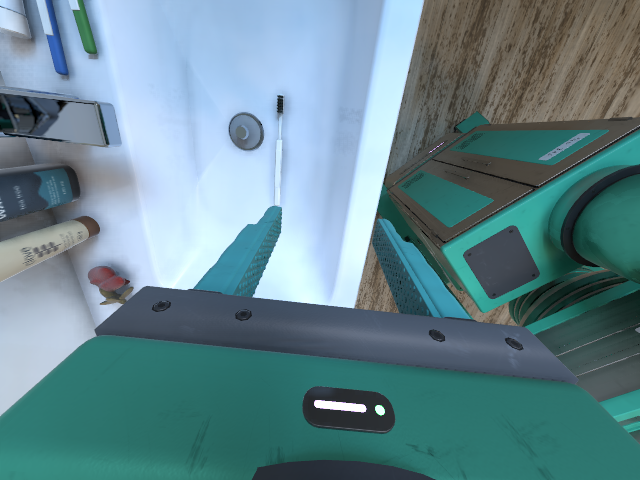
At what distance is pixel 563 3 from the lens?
89.3 cm

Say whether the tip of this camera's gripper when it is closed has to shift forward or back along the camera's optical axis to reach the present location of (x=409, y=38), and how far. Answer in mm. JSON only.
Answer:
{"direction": "forward", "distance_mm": 59}

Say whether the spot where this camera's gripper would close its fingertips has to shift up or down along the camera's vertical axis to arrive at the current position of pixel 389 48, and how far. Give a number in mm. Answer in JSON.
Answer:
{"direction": "up", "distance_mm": 205}

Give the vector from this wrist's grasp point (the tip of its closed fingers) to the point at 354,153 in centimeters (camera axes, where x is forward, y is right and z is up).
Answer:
(12.1, 4.0, 10.6)

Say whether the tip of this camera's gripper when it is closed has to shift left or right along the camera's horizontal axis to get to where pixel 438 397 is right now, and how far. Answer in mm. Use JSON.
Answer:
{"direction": "right", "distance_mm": 20}

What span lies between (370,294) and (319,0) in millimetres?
1368

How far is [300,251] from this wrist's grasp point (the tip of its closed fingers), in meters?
0.271

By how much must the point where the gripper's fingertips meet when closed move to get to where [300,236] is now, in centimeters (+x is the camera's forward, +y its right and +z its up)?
(26.2, -4.6, -0.6)

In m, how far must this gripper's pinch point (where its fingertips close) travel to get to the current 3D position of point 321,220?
0.235

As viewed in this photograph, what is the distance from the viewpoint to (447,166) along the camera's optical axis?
0.757 metres

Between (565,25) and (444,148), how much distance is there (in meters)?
0.664

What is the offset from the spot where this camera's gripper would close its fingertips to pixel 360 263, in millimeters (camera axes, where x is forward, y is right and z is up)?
(182, 59, -51)

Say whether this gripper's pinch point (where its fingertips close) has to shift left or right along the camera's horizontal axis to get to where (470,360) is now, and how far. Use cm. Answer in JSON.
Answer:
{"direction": "right", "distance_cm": 3.4}

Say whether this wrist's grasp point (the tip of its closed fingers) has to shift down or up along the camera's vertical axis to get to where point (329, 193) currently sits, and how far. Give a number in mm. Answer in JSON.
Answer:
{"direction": "up", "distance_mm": 68}

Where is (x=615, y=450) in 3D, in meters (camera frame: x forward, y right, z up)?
(0.048, 0.060, -0.043)

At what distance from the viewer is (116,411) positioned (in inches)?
1.75

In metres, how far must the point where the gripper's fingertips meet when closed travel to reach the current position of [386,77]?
0.207

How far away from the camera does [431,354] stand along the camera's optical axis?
66 millimetres

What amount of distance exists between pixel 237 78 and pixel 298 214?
0.239 metres

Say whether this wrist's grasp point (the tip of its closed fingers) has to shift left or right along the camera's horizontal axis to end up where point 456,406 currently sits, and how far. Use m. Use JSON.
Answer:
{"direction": "right", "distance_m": 0.023}
